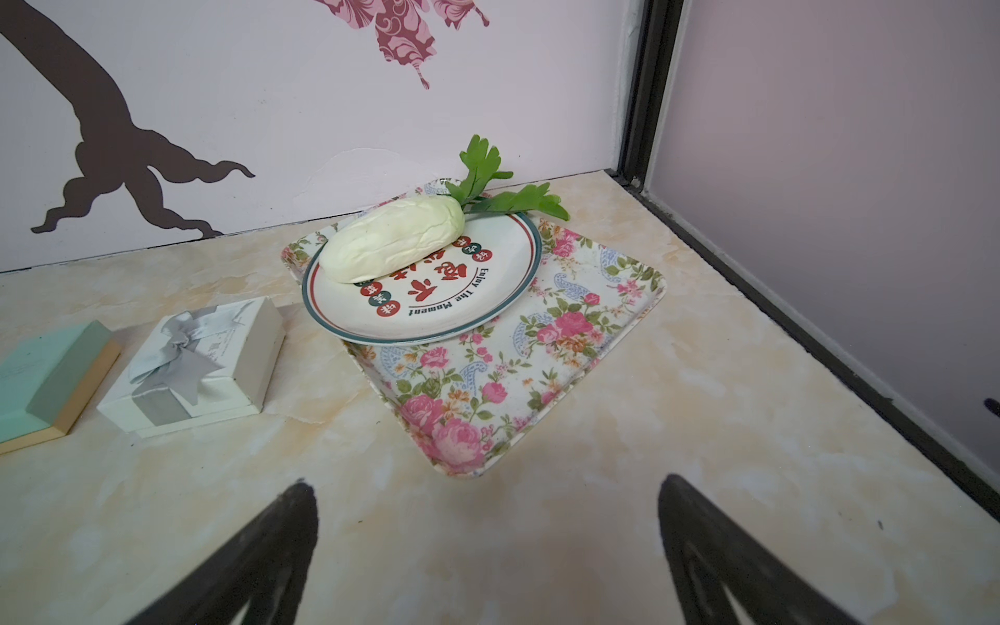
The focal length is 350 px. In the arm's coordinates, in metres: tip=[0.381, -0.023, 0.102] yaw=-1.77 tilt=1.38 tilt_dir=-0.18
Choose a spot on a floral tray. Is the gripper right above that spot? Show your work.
Floral tray: pixel (595, 347)
Spot straight below the gripper: (507, 607)
Error right in the picture ≈ 0.068 m
Error up in the picture ≈ 0.134 m
Picture right, in the arm's axes = (cos(yaw), sin(yaw)) = (cos(-1.77), sin(-1.77)) = (-0.198, -0.980)
Picture up, in the arm's axes = (-sin(yaw), cos(yaw)) = (0.980, -0.198)
Move = error right × picture right + error up × picture up = 0.068 × (-0.198, -0.980) + 0.134 × (0.980, -0.198) = (0.118, -0.093) m
Target = tip + move = (0.381, -0.023) + (0.118, -0.093) = (0.499, -0.116) m
Length of the move = √(0.118² + (-0.093)²) = 0.150 m
Lined up (within 0.02 m)? 0.150 ≥ 0.02, so no
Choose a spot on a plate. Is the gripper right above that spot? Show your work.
Plate: pixel (488, 282)
Spot straight below the gripper: (507, 607)
Error right in the picture ≈ -0.008 m
Error up in the picture ≈ 0.199 m
Picture right, in the arm's axes = (cos(yaw), sin(yaw)) = (cos(-1.77), sin(-1.77)) = (-0.198, -0.980)
Picture up, in the arm's axes = (-sin(yaw), cos(yaw)) = (0.980, -0.198)
Move = error right × picture right + error up × picture up = -0.008 × (-0.198, -0.980) + 0.199 × (0.980, -0.198) = (0.197, -0.032) m
Target = tip + move = (0.381, -0.023) + (0.197, -0.032) = (0.578, -0.055) m
Length of the move = √(0.197² + (-0.032)²) = 0.200 m
Lined up (within 0.02 m)? 0.200 ≥ 0.02, so no
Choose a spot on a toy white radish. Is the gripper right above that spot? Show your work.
Toy white radish: pixel (389, 243)
Spot straight below the gripper: (507, 607)
Error right in the picture ≈ -0.087 m
Error up in the picture ≈ 0.216 m
Picture right, in the arm's axes = (cos(yaw), sin(yaw)) = (cos(-1.77), sin(-1.77)) = (-0.198, -0.980)
Picture up, in the arm's axes = (-sin(yaw), cos(yaw)) = (0.980, -0.198)
Move = error right × picture right + error up × picture up = -0.087 × (-0.198, -0.980) + 0.216 × (0.980, -0.198) = (0.229, 0.042) m
Target = tip + move = (0.381, -0.023) + (0.229, 0.042) = (0.610, 0.019) m
Length of the move = √(0.229² + 0.042²) = 0.233 m
Lined up (within 0.02 m)? 0.233 ≥ 0.02, so no
